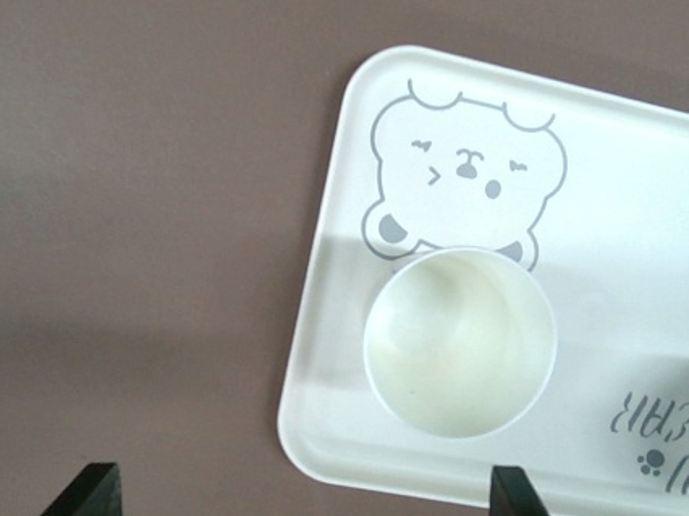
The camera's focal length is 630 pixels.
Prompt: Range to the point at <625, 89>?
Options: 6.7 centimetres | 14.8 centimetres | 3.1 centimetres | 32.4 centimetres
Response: 32.4 centimetres

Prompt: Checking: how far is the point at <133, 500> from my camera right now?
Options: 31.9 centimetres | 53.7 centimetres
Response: 31.9 centimetres

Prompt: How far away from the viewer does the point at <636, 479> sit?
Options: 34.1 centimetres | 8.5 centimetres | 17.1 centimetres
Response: 34.1 centimetres

